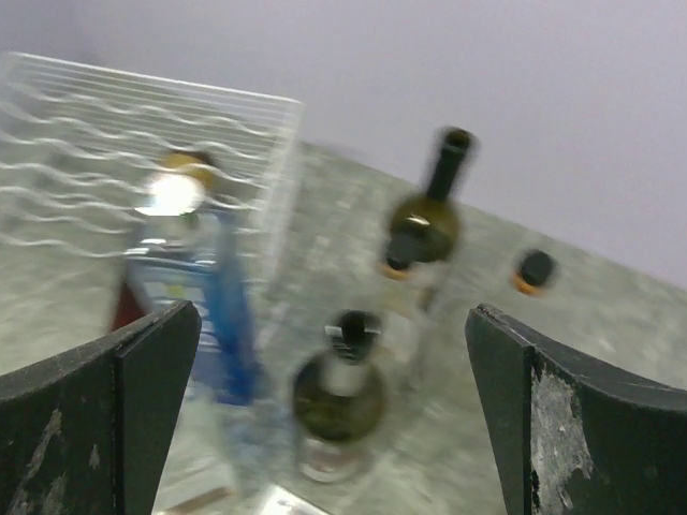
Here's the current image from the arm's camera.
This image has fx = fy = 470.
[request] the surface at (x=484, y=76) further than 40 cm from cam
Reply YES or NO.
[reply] YES
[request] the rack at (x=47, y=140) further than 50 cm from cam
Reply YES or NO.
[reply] YES
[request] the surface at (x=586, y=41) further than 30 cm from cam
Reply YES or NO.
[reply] YES
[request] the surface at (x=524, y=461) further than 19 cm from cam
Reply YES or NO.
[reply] NO
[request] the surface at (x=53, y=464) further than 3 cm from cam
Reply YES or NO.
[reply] YES
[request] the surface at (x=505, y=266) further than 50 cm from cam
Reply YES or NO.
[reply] YES
